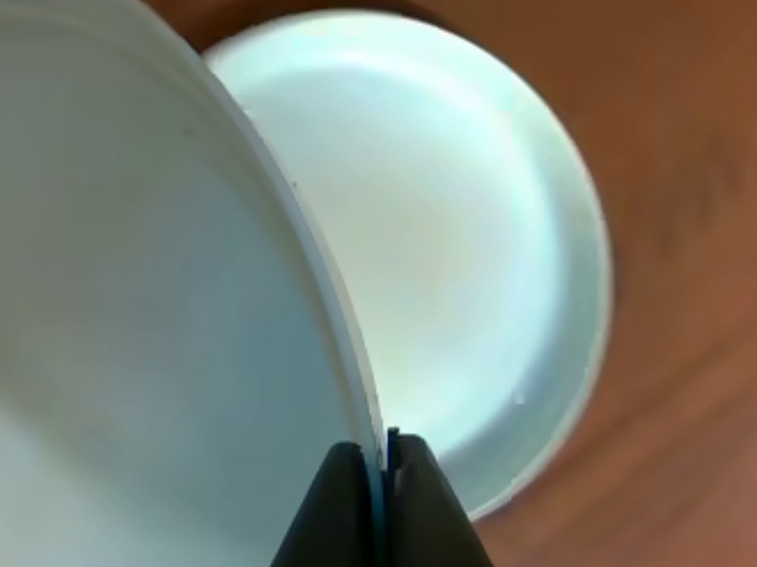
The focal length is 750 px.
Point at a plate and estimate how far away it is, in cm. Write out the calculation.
Position in the image: (423, 150)
Endpoints: (345, 10), (558, 445)
Apparent size = √((558 − 345)² + (445 − 10)²) = 484 px
Real size ≈ 19.5 cm
Depth = focal length × real size ÷ apparent size = 750 × 19.5 ÷ 484 = 30.2 cm
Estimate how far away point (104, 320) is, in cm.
10.7
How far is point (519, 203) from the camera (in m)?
0.310
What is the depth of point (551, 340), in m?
0.311
